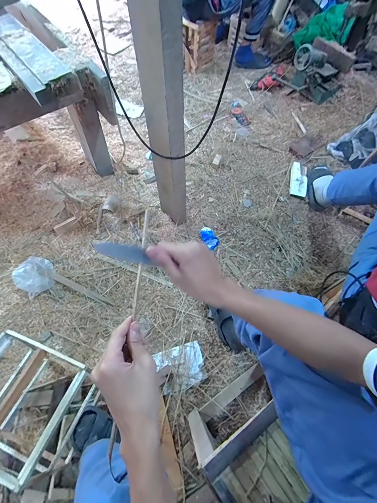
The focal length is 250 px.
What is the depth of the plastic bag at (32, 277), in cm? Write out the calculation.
Edges: (17, 288), (51, 262)
Actual span ~ 16.5 cm
Span in pixels = sqrt((51 - 17)**2 + (288 - 262)**2) = 43 px
Depth = focal length * actual span / span in pixels = 250 * 16.5 / 43 = 95.9 cm
